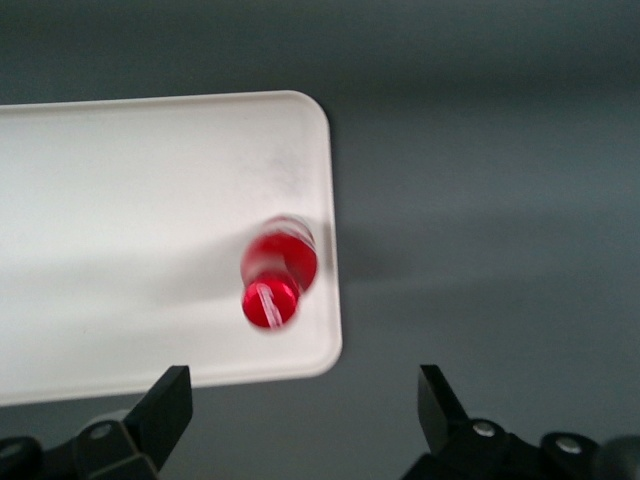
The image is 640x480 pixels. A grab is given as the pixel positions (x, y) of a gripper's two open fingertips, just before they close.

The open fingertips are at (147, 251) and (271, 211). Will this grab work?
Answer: No

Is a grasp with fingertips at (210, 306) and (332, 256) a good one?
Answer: Yes

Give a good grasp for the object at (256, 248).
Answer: [[227, 273], [319, 279]]

